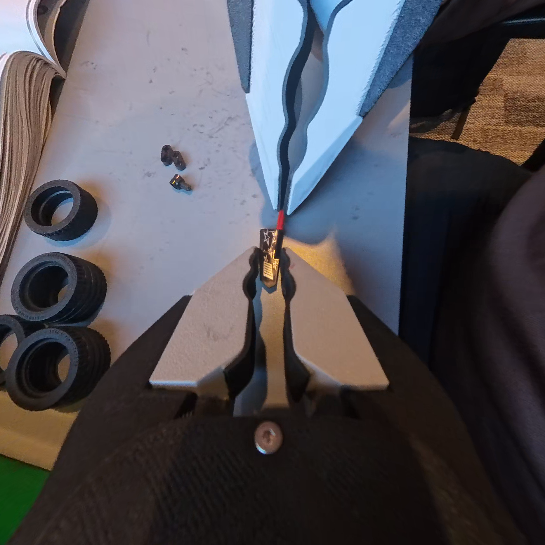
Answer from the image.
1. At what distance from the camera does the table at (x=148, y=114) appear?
approx. 19.3 centimetres
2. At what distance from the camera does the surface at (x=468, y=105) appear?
approx. 91.4 centimetres
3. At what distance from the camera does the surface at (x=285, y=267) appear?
approx. 11.9 centimetres
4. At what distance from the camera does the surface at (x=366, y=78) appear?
approx. 10.5 centimetres
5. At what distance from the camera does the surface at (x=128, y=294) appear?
approx. 15.6 centimetres
